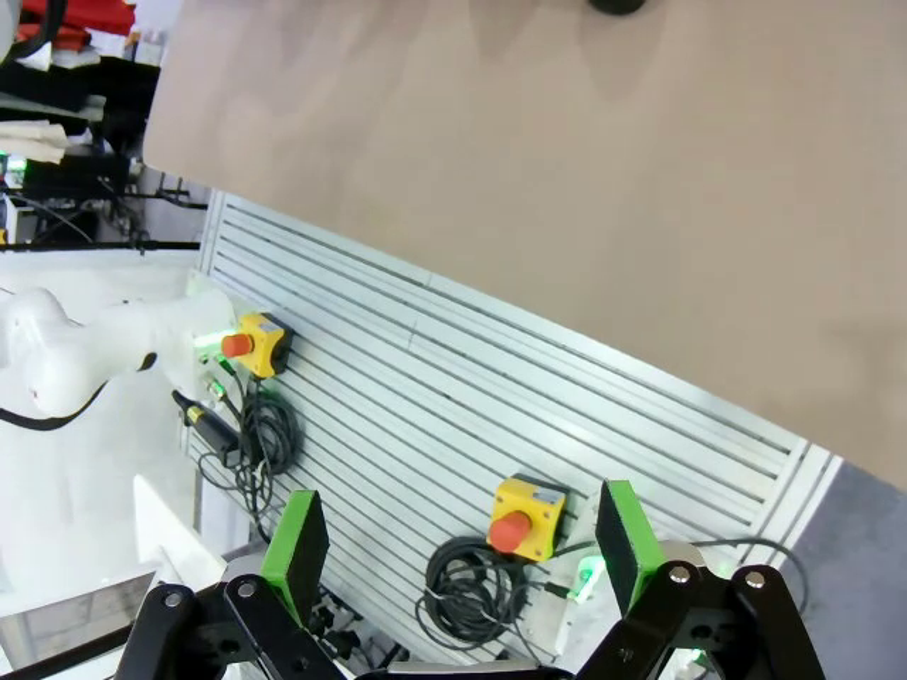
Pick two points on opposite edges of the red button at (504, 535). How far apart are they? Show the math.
Actual size ≈ 4.9 cm
Edges: (494, 548), (522, 512)
Size in pixels = √((522 − 494)² + (548 − 512)²) = 46 px
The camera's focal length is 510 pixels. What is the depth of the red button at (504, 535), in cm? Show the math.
Depth = focal length × actual size / size in pixels = 510 × 4.9 / 46 = 54.3 cm
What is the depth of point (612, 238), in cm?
39.0
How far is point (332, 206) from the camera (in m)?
0.538
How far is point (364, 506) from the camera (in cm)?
76.0
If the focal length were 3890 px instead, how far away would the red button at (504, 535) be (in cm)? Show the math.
Depth = focal length × actual size / size in pixels = 3890 × 4.9 / 46 = 414.4 cm
